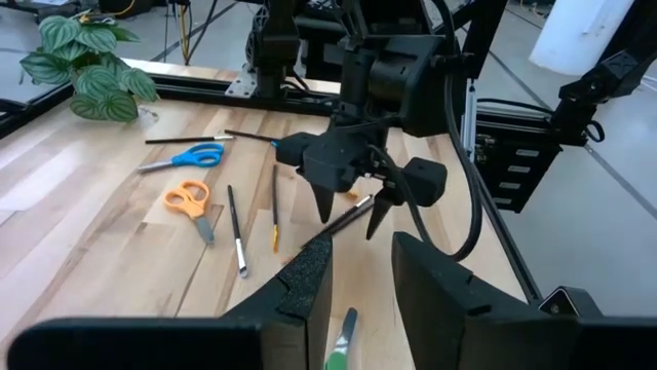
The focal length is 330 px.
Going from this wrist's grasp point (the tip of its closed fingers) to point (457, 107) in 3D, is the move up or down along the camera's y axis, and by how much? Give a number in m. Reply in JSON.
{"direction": "up", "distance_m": 0.086}

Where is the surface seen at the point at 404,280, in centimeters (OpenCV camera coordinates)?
(2.0, 2.5, 9.0)

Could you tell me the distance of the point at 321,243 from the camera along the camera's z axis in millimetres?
96

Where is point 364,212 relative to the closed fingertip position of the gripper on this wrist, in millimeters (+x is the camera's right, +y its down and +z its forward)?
(35, 13, 339)

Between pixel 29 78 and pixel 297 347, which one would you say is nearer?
pixel 297 347

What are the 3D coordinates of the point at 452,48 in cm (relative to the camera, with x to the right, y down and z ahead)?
(9.2, -10.6, 25.2)

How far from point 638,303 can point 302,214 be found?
176.2 cm

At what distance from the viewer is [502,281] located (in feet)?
1.255

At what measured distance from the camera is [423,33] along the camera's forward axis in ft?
0.970

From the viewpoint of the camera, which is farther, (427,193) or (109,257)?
(109,257)

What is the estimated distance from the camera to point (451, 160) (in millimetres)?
573

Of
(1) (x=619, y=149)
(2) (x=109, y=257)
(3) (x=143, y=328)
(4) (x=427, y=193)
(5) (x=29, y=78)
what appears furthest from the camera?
(1) (x=619, y=149)

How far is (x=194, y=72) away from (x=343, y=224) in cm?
54.5

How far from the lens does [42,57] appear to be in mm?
511

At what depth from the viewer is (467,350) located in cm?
5.8

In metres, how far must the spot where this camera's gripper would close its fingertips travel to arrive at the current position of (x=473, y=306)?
0.052

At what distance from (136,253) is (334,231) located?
22.4cm

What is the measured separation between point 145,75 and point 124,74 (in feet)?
0.098

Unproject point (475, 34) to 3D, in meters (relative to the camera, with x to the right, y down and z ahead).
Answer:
(0.242, -0.257, 0.552)

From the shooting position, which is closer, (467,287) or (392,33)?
(467,287)

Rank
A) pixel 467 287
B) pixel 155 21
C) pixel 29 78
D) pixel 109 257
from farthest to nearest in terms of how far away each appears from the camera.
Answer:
1. pixel 155 21
2. pixel 29 78
3. pixel 109 257
4. pixel 467 287

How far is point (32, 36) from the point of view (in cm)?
310.7

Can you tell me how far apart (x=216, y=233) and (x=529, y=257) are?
1.631 metres

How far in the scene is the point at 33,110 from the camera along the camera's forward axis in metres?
0.537

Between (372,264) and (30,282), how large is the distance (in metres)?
0.346

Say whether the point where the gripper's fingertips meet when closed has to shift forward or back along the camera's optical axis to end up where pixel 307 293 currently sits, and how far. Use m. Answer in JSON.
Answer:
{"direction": "back", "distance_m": 0.044}

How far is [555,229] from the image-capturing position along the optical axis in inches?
68.99
